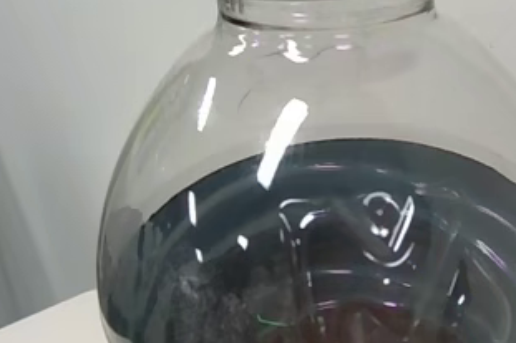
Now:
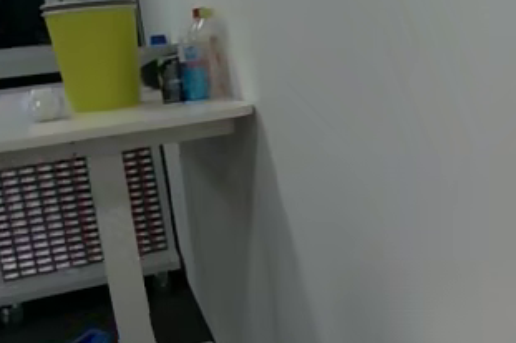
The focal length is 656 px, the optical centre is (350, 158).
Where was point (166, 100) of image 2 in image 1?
out of view
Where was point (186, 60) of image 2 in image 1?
out of view
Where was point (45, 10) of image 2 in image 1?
out of view
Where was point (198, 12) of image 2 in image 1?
out of view
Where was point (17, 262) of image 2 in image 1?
out of view
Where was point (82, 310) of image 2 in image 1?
out of view
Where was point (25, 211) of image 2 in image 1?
out of view
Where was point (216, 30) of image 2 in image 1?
out of view
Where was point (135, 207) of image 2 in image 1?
out of view
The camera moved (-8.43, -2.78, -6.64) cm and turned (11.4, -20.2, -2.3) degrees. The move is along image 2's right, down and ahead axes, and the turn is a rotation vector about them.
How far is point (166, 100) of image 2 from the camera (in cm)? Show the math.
In image 1: out of view, so can't triangulate
Estimated depth ≈ 146.7 cm
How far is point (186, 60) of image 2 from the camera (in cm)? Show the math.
In image 1: out of view, so can't triangulate
Estimated depth ≈ 144.4 cm
